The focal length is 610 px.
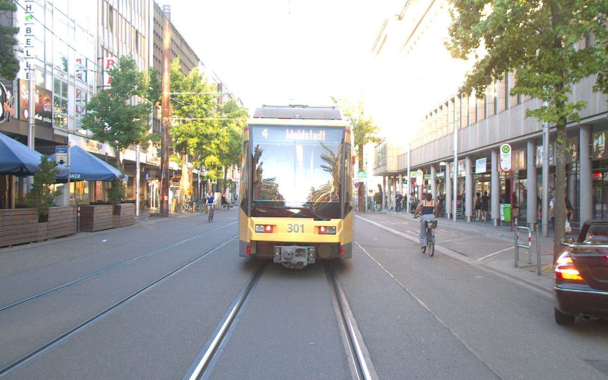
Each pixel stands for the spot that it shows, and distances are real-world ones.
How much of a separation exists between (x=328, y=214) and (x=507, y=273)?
14.8 feet

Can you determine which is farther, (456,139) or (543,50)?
(456,139)

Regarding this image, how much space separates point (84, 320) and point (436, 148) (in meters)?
38.4

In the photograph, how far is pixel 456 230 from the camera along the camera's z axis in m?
28.6

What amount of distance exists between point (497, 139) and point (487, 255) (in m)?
14.3

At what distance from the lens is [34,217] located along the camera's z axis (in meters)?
18.5

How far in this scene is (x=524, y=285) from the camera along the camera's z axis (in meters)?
11.4

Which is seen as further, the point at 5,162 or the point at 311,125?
the point at 5,162

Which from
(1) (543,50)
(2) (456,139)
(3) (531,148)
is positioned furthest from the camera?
(2) (456,139)

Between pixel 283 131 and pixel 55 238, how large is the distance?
11609 millimetres

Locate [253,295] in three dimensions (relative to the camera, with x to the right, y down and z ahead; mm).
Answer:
(-768, 1543, 9336)

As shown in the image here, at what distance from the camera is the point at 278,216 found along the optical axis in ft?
37.7

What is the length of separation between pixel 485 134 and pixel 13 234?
23.1 metres

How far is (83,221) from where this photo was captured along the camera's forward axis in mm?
23915

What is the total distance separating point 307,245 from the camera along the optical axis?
11977 mm

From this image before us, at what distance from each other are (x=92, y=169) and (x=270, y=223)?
17145mm

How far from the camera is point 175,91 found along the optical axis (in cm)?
4460

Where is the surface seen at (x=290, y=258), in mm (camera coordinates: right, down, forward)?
(-251, 1177, 10935)

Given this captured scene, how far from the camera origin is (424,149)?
159 feet

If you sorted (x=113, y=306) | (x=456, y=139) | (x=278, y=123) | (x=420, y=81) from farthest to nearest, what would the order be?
(x=420, y=81) → (x=456, y=139) → (x=278, y=123) → (x=113, y=306)

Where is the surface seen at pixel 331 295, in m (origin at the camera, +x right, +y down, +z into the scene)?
(0.43, 1.54, 9.40)

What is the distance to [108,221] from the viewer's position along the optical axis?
84.5 feet

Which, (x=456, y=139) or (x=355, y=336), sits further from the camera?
(x=456, y=139)
